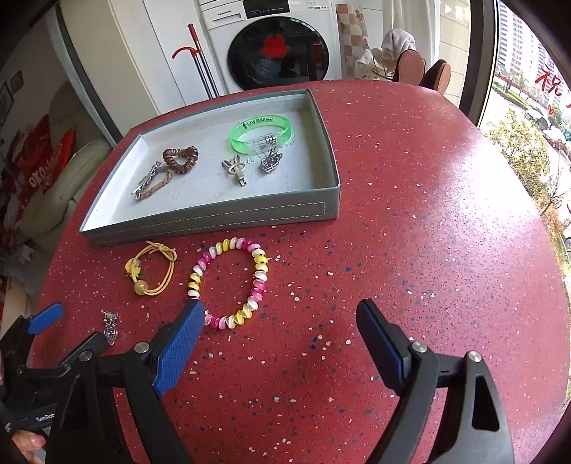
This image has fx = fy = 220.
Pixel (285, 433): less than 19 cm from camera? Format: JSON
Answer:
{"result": true}
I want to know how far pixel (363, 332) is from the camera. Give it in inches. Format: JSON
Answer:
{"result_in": 3.9}
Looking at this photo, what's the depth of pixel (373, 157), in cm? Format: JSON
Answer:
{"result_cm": 21.8}
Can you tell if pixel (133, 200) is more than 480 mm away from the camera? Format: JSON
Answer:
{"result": false}
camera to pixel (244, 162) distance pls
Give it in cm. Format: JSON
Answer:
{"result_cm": 23.2}
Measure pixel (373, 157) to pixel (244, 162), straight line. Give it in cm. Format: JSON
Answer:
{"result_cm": 14.2}
